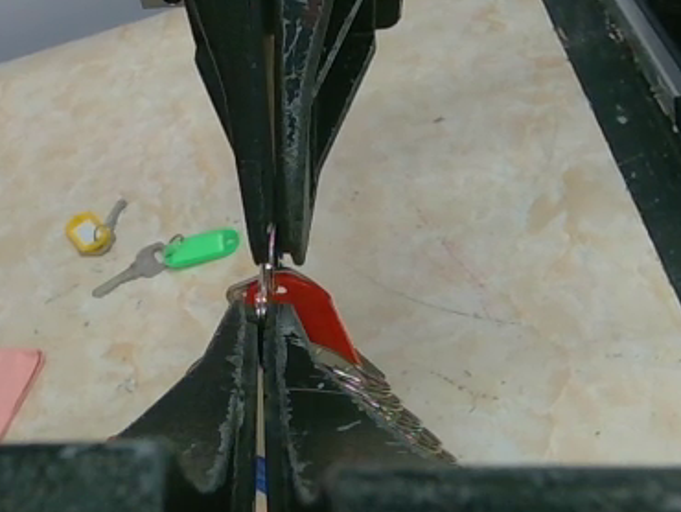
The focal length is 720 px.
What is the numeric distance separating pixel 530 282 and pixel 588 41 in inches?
8.52

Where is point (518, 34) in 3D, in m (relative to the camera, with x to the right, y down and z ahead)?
(0.120, -0.151, 0.498)

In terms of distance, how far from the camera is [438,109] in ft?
1.522

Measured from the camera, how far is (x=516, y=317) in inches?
13.40

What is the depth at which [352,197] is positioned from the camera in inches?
16.84

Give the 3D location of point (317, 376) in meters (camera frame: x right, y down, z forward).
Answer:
(-0.004, 0.018, 0.107)

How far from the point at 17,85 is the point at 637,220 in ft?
1.894

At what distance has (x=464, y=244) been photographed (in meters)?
0.381

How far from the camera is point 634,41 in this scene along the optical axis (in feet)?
1.536

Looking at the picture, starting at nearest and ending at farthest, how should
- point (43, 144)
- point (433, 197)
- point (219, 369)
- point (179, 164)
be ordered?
1. point (219, 369)
2. point (433, 197)
3. point (179, 164)
4. point (43, 144)

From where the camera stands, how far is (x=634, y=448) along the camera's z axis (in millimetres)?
287

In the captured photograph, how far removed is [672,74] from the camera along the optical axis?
426mm

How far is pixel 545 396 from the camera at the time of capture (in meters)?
0.311

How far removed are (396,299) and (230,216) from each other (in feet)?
0.435

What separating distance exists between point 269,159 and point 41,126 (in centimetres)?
51.3

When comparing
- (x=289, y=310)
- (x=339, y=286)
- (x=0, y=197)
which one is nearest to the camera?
(x=289, y=310)

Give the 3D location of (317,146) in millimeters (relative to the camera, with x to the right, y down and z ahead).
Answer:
(-6, -28, 186)

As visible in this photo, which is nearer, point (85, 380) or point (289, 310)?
point (289, 310)

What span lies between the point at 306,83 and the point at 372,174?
0.284m

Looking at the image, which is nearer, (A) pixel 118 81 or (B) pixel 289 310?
(B) pixel 289 310

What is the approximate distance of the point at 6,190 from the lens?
21.31 inches

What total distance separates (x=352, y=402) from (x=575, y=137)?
0.351 m

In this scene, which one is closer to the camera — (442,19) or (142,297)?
(142,297)
